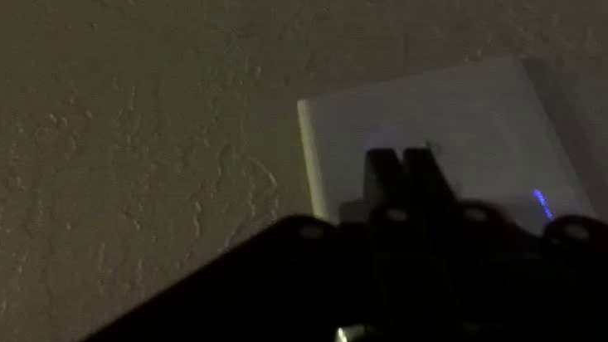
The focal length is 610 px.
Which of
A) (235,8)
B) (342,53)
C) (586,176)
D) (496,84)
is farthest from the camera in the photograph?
(235,8)

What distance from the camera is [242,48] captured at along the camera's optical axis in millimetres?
242

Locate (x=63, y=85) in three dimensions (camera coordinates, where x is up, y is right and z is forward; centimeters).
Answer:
(3.6, -10.0, 25.0)

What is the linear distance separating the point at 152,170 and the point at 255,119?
0.041 meters

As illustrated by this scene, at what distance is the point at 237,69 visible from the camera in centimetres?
23.6

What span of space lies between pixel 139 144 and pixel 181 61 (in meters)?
0.041

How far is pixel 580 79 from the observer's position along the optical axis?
207mm

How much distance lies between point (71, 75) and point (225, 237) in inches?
4.26

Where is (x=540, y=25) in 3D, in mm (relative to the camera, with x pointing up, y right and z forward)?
(53, 86, 222)

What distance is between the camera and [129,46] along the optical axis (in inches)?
10.04

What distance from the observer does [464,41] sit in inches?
8.82

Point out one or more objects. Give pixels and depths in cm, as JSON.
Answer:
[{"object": "plate", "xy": [464, 114], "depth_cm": 20.6}]

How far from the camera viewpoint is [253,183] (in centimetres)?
20.7

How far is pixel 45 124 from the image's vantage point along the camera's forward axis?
240 millimetres

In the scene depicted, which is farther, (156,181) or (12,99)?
(12,99)

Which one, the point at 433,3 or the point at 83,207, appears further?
the point at 433,3

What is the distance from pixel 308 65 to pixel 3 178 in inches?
4.84

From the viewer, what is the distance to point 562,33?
0.218 meters
